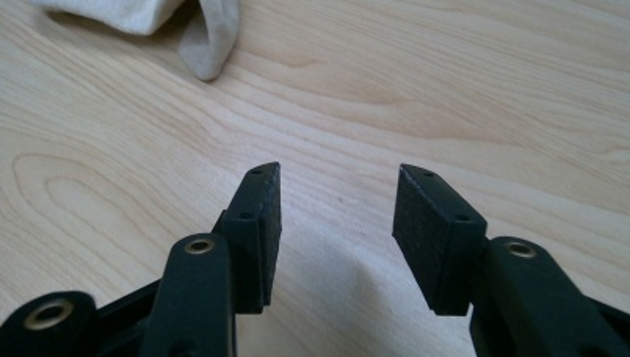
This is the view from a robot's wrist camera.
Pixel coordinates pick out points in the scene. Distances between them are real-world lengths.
| spatial distance point (626, 91) to point (248, 71) | 8 in. |
| estimated depth of point (76, 248) | 5 in. |
| further back: point (464, 295) or point (248, 71) | Point (248, 71). |
| point (626, 91) camera depth | 7 in. |
| distance camera to point (317, 47) | 8 in. |
| point (79, 249) camera range | 5 in. |
| range to point (149, 241) | 5 in. |
